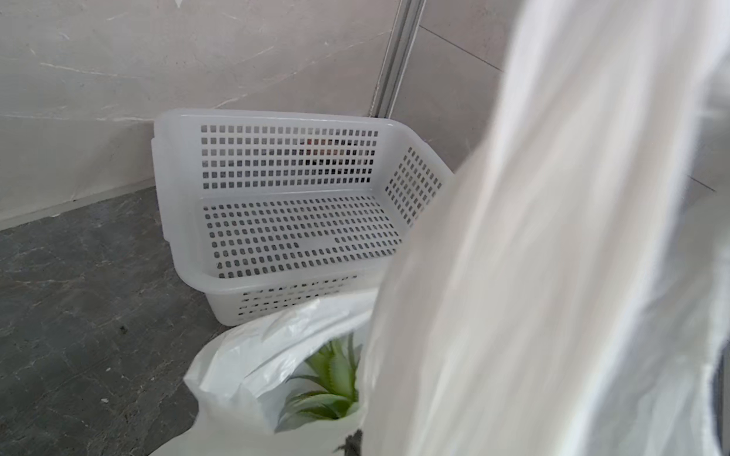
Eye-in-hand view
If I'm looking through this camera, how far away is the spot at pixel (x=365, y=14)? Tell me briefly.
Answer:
Looks like 681 mm.
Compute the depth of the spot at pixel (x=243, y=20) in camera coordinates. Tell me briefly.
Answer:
Depth: 521 mm.
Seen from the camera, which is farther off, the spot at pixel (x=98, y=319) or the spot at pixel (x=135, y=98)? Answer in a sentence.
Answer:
The spot at pixel (x=135, y=98) sits farther back.
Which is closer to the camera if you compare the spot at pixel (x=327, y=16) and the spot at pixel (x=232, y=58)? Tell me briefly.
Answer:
Closer: the spot at pixel (x=232, y=58)
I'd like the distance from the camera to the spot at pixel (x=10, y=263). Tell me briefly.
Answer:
390 mm or so.
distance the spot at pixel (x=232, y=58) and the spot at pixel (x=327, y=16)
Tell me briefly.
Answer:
Close to 173 mm.
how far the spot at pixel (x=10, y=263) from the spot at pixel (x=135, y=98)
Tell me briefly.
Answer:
208 mm or so.
